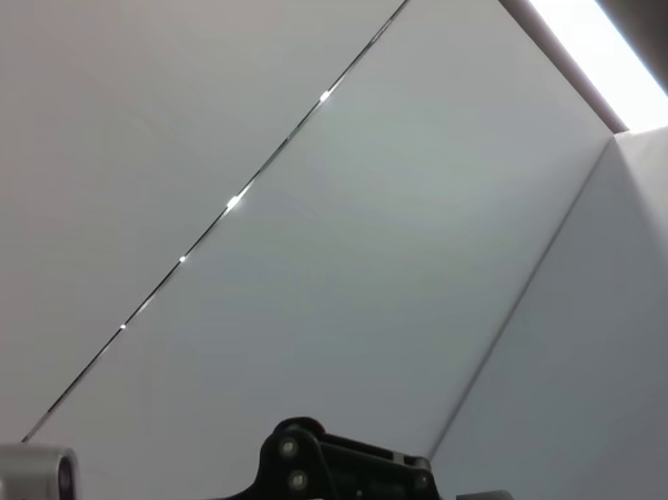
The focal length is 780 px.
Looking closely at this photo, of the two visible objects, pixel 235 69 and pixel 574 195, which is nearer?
pixel 235 69

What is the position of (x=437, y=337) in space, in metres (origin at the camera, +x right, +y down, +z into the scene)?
(0.121, 0.103, 0.913)

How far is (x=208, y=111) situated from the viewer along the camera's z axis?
32.33 inches

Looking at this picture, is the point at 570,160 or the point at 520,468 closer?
the point at 520,468

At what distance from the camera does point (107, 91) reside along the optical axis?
772 millimetres

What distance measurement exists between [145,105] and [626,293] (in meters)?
0.543

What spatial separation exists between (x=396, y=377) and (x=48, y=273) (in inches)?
15.00

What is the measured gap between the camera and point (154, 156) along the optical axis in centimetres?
78.8

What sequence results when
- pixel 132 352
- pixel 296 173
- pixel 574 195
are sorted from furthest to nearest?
pixel 574 195 > pixel 296 173 > pixel 132 352

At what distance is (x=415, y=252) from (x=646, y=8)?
210.1cm

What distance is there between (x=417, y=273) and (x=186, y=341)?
28.7 cm

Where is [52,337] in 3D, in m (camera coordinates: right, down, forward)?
(-0.252, 0.079, 0.721)

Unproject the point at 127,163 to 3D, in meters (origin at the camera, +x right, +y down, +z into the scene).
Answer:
(-0.200, -0.084, 0.775)

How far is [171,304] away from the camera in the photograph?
77.9 cm

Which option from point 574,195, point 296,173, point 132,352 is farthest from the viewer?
point 574,195

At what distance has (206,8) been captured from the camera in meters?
0.831

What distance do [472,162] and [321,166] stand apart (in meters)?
0.216

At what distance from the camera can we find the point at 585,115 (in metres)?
1.091

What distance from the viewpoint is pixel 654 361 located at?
747 millimetres

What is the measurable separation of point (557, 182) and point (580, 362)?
31.0 cm

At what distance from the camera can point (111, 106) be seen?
0.773m

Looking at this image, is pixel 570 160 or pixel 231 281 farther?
pixel 570 160

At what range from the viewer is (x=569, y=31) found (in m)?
2.437
